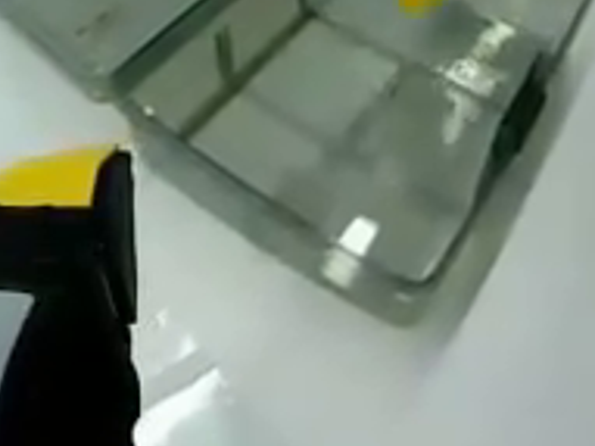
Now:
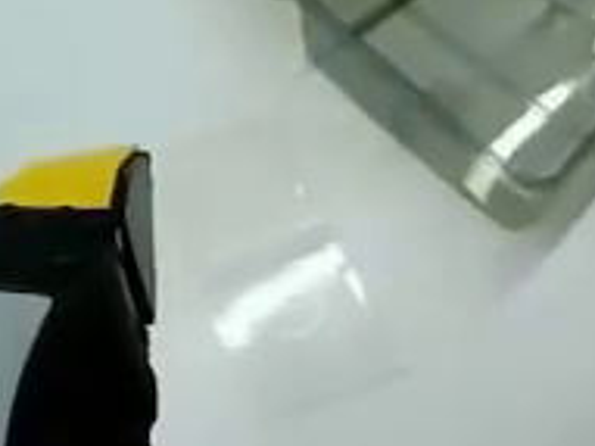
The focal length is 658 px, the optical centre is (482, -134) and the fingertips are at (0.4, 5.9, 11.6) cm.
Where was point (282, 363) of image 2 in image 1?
out of view
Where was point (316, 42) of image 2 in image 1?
[148, 147]
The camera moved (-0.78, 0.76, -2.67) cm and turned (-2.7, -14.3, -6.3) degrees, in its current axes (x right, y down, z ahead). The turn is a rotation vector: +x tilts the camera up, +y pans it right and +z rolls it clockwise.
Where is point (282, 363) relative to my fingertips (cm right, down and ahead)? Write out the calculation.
Match in image 1: out of view, so can't triangulate
Depth by eye ≈ 15.5 cm
Right of the camera ≈ -6.2 cm
Down from the camera ≈ 15.6 cm
From the fingertips = (right, down, depth) - fingertips = (-6.2, 15.6, 15.5) - (0.4, 5.9, 11.6) = (-6.6, 9.7, 3.9) cm
Between the fingers? no
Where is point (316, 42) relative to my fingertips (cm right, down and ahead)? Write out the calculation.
Match in image 1: (148, 147)
Lens distortion: too large to triangulate
Depth by eye ≈ 23.5 cm
Right of the camera ≈ -6.2 cm
Down from the camera ≈ 6.6 cm
From the fingertips = (right, down, depth) - fingertips = (-6.2, 6.6, 23.5) - (0.4, 5.9, 11.6) = (-6.6, 0.7, 11.9) cm
Between the fingers? no
